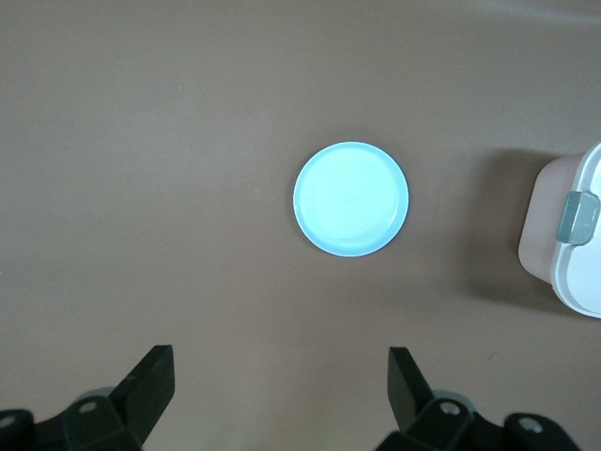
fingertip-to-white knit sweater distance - White knit sweater not found
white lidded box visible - Yes
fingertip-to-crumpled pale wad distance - Not in this picture
